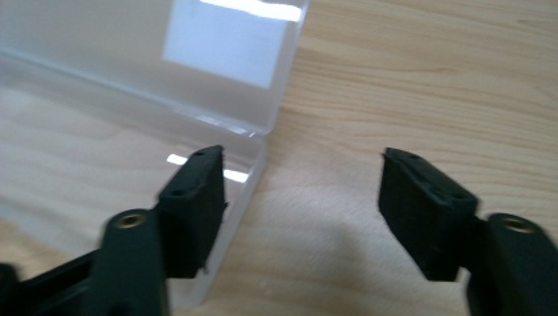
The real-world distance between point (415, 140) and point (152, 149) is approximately 13.6 centimeters.
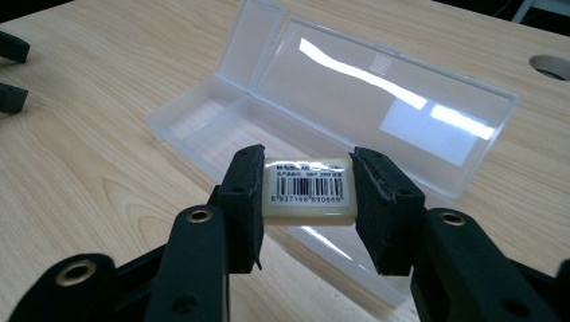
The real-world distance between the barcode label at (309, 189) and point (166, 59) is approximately 27.9 centimeters.
